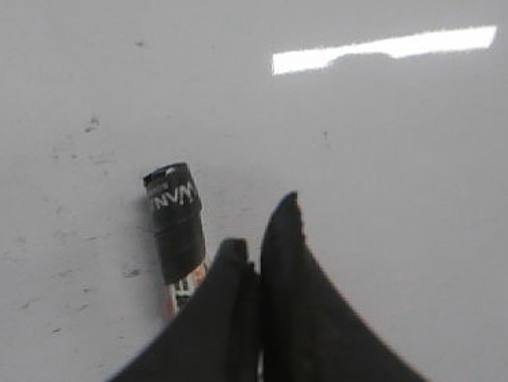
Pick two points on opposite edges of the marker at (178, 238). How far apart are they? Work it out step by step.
Actual size ≈ 1.9 cm
Edges: (156, 243), (203, 234)
Size in pixels = √((203 − 156)² + (243 − 234)²) = 48 px
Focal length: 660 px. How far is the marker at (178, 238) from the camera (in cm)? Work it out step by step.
Distance = focal length × actual size ÷ size in pixels = 660 × 1.9 ÷ 48 = 26.1 cm
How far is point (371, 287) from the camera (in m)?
0.298
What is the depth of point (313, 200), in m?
0.294
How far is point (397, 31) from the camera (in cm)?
29.0
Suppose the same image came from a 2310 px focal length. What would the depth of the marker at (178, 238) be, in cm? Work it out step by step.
Distance = focal length × actual size ÷ size in pixels = 2310 × 1.9 ÷ 48 = 91.4 cm
